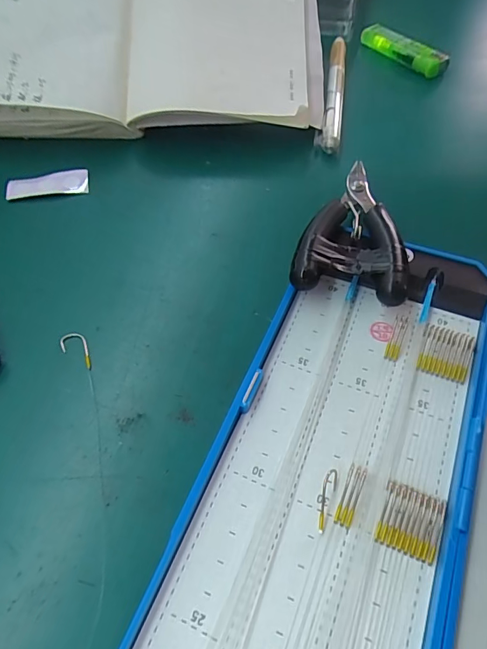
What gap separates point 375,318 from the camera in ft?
0.653

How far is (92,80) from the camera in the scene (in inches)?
10.36

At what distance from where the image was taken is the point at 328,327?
0.645 ft

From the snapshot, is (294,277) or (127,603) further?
(294,277)

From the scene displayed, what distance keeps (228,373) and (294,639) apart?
98mm

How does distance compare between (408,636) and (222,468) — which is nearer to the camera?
(408,636)

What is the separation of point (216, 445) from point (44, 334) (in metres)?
0.098

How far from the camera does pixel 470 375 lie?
0.178 meters

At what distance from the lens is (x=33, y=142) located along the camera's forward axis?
27.8 cm

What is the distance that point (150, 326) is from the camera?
0.661 feet

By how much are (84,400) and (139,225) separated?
104 millimetres

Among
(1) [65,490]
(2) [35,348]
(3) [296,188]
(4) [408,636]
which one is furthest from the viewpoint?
(3) [296,188]

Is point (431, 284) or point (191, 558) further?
point (431, 284)

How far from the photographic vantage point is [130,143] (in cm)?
28.1

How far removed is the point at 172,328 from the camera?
0.662ft

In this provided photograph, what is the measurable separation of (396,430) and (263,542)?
67 mm

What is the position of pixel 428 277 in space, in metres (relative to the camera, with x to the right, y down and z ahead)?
(0.087, -0.022, 0.204)

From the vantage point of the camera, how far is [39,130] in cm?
27.0

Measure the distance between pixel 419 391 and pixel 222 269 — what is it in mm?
111

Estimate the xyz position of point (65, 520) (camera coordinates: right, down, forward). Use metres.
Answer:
(-0.066, 0.073, 0.155)

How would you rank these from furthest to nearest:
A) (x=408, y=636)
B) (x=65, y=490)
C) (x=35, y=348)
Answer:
1. (x=35, y=348)
2. (x=65, y=490)
3. (x=408, y=636)

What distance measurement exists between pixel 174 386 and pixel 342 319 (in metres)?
0.083

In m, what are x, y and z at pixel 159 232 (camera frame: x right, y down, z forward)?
(-0.046, -0.051, 0.234)
